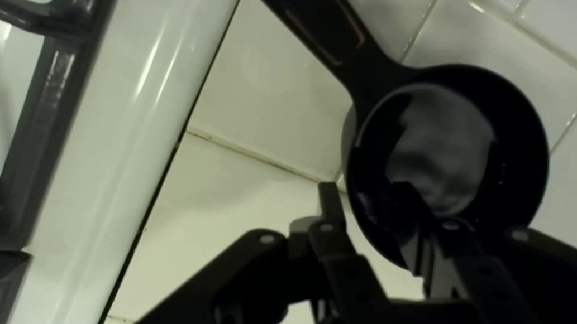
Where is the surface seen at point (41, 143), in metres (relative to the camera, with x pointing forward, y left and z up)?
(0.181, 0.108, 0.008)

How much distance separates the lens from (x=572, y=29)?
20.7 cm

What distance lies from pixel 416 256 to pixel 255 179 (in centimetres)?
9.2

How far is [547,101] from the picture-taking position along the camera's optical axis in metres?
0.22

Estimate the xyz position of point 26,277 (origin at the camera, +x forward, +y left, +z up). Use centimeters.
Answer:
(20.8, 13.1, -5.8)

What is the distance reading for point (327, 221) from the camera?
0.434ft

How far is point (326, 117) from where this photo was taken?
0.20 meters

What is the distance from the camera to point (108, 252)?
21.0cm

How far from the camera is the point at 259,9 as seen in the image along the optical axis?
0.18m

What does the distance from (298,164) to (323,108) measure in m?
0.03

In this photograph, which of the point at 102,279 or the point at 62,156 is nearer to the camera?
the point at 62,156

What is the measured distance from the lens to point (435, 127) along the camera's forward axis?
19.1cm

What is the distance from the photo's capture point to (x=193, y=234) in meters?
0.21

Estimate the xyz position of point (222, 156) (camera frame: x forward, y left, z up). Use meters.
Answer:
(0.201, 0.032, 0.002)

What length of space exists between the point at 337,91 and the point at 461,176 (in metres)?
0.07

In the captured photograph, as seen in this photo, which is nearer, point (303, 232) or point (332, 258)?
point (332, 258)

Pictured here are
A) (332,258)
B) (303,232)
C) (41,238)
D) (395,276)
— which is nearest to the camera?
(332,258)

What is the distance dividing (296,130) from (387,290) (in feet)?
0.40

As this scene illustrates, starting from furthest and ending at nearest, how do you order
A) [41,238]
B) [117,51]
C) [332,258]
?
1. [41,238]
2. [117,51]
3. [332,258]

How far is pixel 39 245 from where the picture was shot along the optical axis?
203 mm

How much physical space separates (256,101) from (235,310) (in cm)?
11.4

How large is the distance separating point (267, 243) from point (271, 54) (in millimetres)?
101

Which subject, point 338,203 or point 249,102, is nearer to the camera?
point 338,203
